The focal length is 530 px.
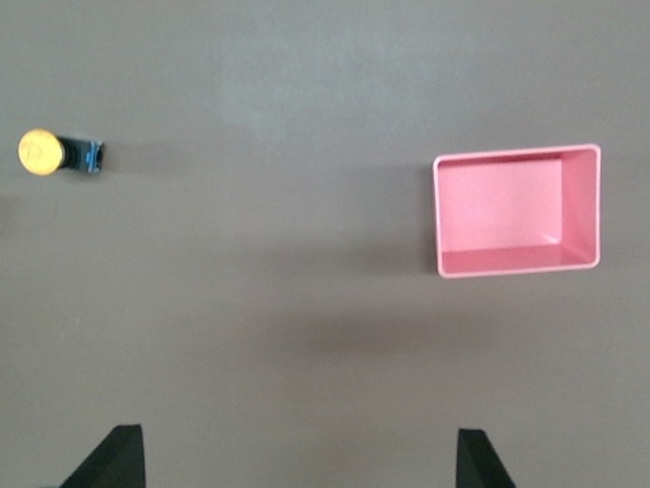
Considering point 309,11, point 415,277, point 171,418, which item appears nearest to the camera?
point 309,11

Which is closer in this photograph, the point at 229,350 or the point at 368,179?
the point at 368,179

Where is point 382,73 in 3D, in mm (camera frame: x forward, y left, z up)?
(517, -56, 165)

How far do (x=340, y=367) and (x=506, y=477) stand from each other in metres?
0.458

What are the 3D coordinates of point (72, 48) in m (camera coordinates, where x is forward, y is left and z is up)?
(0.532, 0.250, 0.193)

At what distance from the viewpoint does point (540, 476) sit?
57.6 cm

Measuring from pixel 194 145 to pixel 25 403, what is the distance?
0.352 metres

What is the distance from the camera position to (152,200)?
553 millimetres

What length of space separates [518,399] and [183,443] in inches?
14.64

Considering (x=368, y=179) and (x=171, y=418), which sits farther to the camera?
(x=171, y=418)

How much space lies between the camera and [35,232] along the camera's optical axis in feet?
1.863

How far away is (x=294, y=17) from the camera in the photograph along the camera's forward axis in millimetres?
513

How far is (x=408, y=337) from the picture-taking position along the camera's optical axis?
0.560 metres

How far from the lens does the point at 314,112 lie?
0.527m

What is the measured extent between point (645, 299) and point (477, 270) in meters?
0.202

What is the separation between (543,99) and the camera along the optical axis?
0.510m

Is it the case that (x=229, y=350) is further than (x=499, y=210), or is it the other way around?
(x=229, y=350)

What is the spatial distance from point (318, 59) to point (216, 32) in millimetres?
102

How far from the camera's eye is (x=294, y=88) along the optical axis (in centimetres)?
52.5

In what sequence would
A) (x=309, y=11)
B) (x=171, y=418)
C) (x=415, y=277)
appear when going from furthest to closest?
(x=171, y=418)
(x=415, y=277)
(x=309, y=11)

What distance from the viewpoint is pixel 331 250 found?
1.805 ft

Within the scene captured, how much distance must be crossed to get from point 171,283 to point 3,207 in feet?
0.632

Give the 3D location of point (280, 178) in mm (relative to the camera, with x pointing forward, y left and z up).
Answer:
(541, 45, 66)
